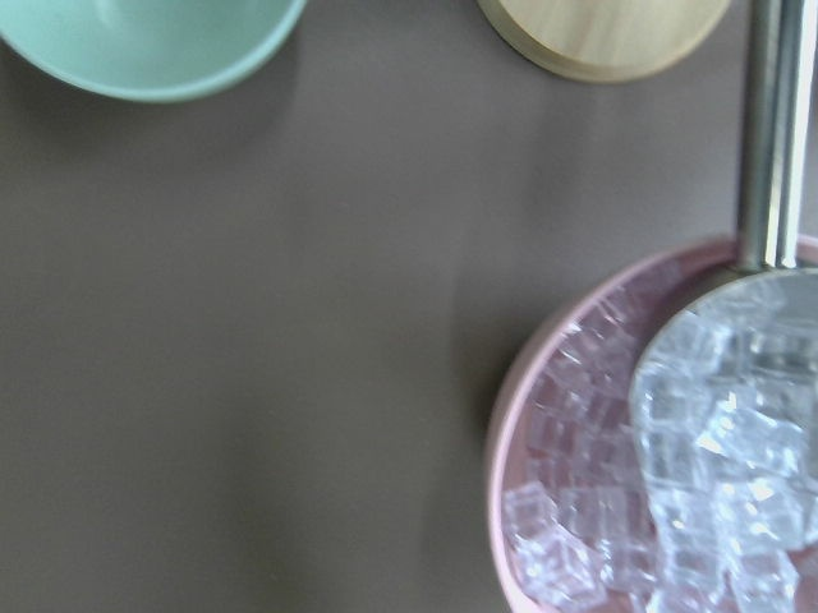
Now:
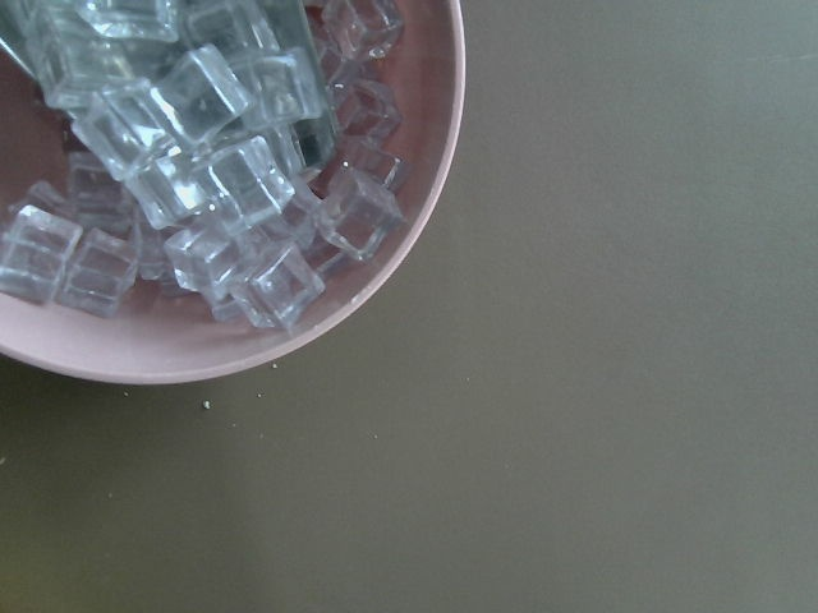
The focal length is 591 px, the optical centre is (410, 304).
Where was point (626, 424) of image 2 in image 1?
out of view
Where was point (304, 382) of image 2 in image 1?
hidden
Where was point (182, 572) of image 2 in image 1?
out of view
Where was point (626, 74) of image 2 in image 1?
out of view
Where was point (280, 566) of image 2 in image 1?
out of view
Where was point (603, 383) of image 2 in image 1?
out of view
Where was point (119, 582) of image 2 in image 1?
out of view
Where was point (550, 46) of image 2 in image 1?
out of view
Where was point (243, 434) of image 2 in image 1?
out of view
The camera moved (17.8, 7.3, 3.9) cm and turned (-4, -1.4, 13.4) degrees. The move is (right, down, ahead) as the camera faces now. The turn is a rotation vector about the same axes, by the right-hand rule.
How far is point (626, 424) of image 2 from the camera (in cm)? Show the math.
Same point in image 1: out of view, so can't triangulate
Depth ≈ 31.6 cm
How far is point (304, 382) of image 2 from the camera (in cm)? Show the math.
Same point in image 1: hidden, so can't triangulate
Depth ≈ 29.4 cm
